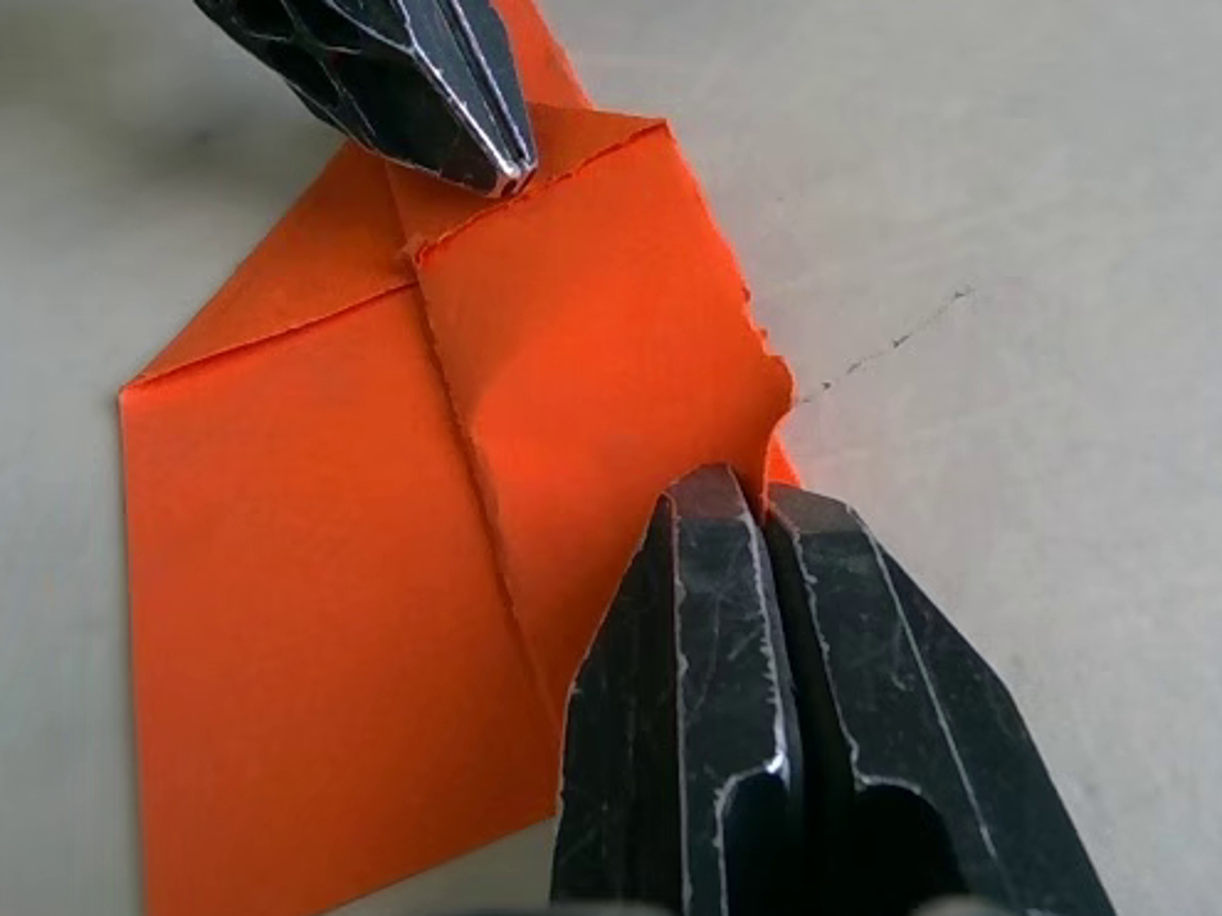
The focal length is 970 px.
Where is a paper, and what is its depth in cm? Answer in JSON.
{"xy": [403, 445], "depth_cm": 12.2}
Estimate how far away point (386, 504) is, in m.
0.115
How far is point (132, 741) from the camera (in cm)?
10.9
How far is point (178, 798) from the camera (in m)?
0.101
